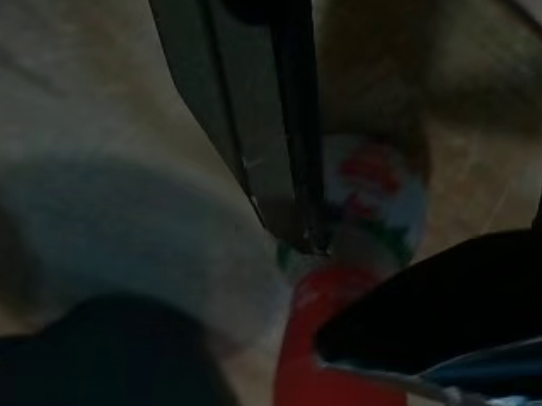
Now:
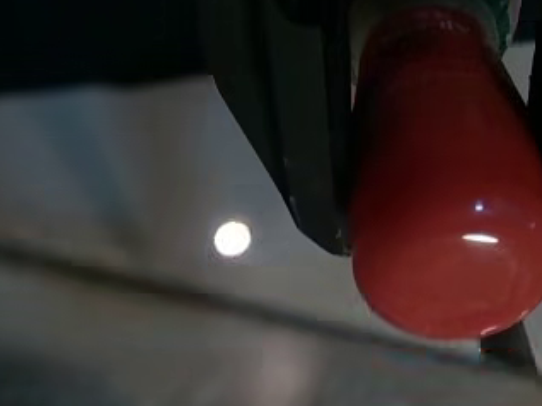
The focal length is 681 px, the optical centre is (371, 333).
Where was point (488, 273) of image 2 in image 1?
moved
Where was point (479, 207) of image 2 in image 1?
moved
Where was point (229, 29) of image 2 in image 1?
on the gripper
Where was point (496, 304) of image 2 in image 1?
on the gripper
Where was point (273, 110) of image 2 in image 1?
on the gripper
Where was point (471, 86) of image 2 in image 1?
on the gripper
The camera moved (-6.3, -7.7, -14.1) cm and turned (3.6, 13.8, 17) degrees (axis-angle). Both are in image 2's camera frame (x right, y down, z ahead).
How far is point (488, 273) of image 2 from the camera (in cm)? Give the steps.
In image 1: it moved, so can't triangulate
Estimated depth: about 7.6 cm
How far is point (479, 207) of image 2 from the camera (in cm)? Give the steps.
In image 1: it moved, so can't triangulate
Estimated depth: about 7.2 cm
